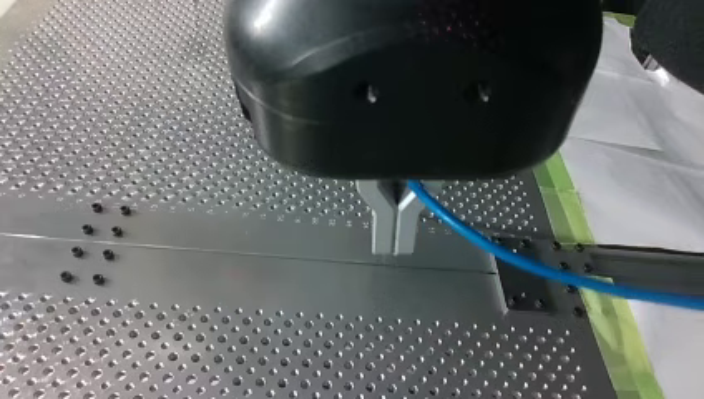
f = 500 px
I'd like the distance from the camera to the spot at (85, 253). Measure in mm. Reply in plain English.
Depth: 516 millimetres.
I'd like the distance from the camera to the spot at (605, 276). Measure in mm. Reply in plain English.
Depth: 595 millimetres.
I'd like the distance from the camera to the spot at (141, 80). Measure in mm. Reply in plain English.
Depth: 710 millimetres.
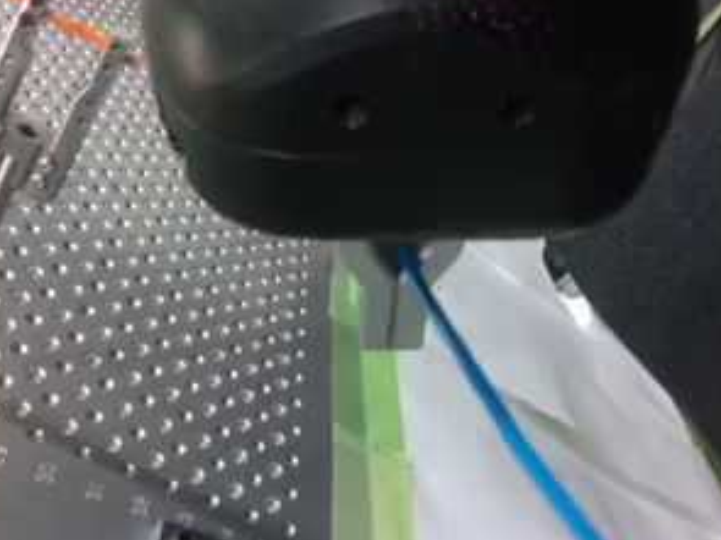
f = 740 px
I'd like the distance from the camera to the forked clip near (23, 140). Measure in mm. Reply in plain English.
Depth: 227 millimetres.
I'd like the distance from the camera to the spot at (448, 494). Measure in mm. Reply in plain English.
Depth: 428 millimetres.
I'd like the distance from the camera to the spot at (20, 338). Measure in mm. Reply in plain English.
Depth: 326 millimetres.
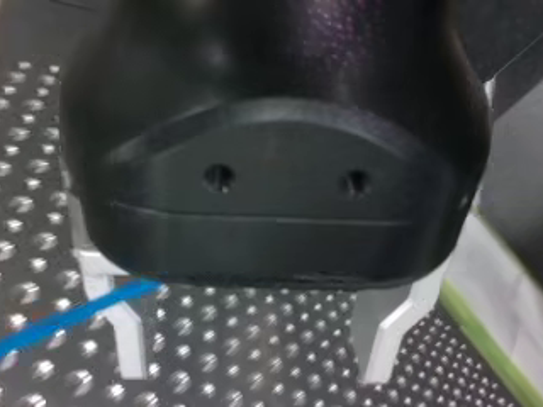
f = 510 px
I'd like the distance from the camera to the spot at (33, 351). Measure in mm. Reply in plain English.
Depth: 172 millimetres.
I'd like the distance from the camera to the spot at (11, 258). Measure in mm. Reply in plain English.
Depth: 185 millimetres.
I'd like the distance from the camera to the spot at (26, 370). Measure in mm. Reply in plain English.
Depth: 167 millimetres.
